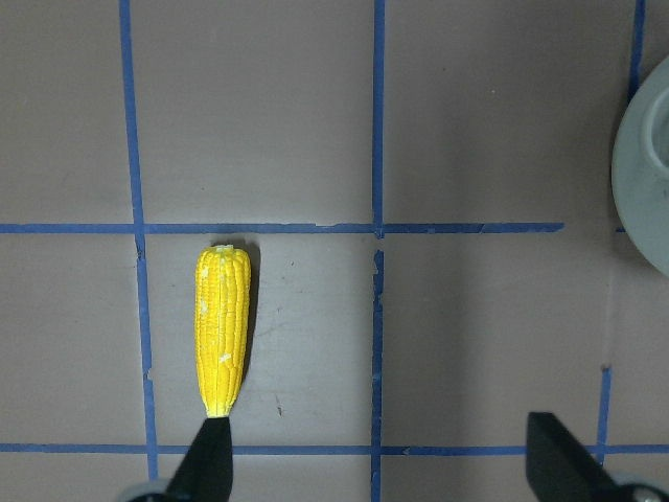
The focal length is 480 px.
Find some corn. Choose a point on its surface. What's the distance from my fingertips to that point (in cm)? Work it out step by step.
Where the fingertips would meet: pixel (374, 426), depth ≈ 16.0 cm
Corn: pixel (224, 266), depth ≈ 44.4 cm
Forward = object depth - fingertip depth = 44.4 - 16.0 = 28.4 cm
Right of the fingertips ≈ -11.6 cm
Down from the fingertips ≈ -4.5 cm
Total distance = √(forward² + right² + down²) = √(28.4² + (-11.6)² + (-4.5)²) = 31.0 cm
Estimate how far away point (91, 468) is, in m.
0.522
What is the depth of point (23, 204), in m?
0.479
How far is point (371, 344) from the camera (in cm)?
50.0
